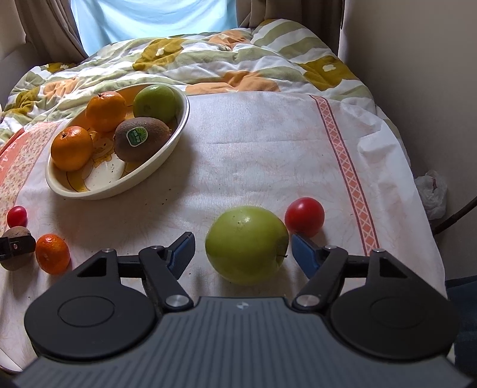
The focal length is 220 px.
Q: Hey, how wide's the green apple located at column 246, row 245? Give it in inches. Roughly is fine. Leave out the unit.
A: 2
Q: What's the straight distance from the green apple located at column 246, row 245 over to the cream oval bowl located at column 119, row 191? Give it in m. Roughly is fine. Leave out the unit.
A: 0.14
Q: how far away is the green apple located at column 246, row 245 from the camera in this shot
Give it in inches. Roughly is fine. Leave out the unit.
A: 4
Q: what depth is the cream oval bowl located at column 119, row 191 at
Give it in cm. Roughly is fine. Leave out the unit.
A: 19
